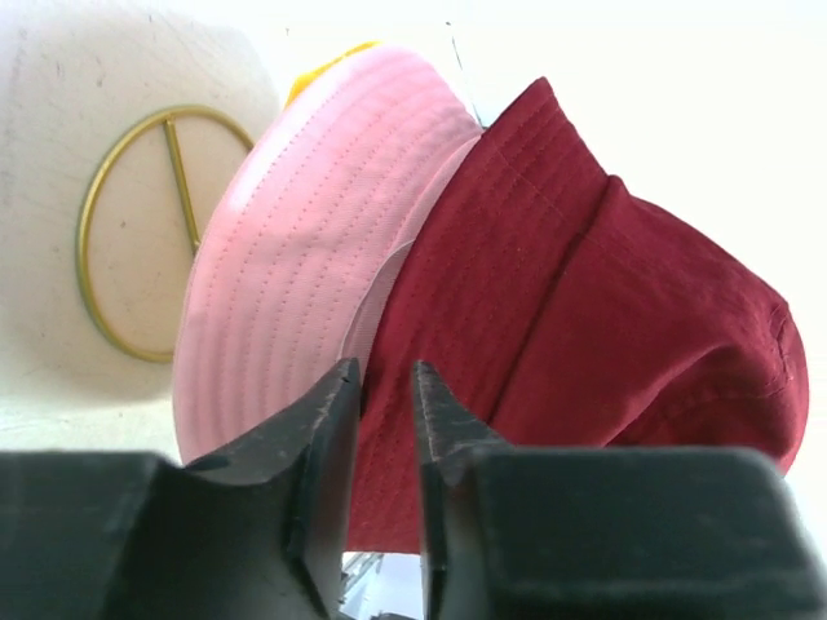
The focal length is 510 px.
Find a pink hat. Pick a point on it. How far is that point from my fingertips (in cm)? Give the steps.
Where the fingertips would meet: at (385, 372), depth ≈ 14.9 cm
Pink hat: at (317, 220), depth ≈ 14.9 cm
Ahead = object depth - fingertip depth = 14.9 - 14.9 = 0.0 cm
Right of the fingertips ≈ -2.0 cm
Down from the fingertips ≈ -4.4 cm
Distance = sqrt(ahead^2 + right^2 + down^2) = sqrt(0.0^2 + (-2.0)^2 + (-4.4)^2) = 4.8 cm
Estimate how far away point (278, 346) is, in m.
0.155
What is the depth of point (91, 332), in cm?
24.3
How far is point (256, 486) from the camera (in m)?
0.053
